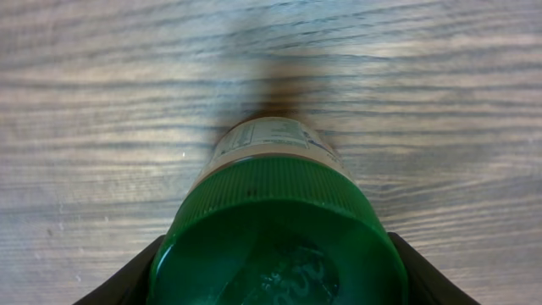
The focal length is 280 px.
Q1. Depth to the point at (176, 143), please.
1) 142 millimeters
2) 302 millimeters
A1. 1

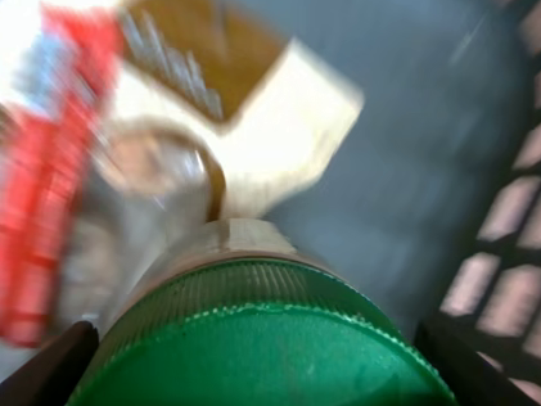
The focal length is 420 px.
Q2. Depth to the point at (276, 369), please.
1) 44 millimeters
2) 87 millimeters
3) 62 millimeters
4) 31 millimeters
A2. 3

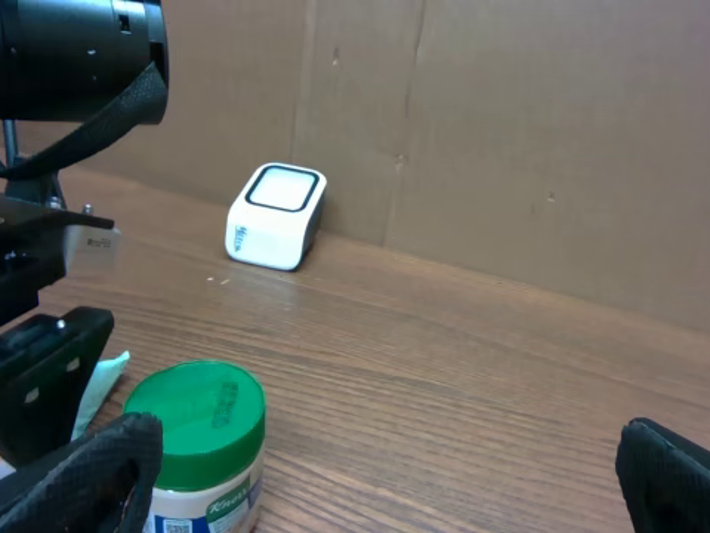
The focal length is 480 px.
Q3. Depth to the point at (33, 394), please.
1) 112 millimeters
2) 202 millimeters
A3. 2

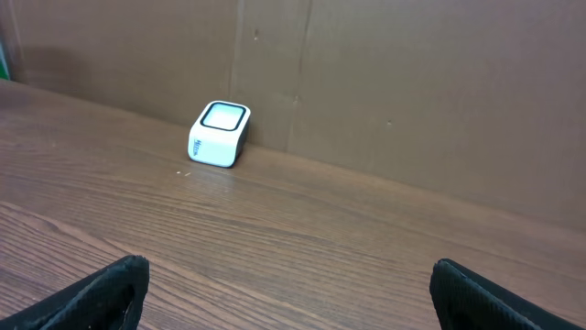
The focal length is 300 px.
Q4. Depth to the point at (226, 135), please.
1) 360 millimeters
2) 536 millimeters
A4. 2

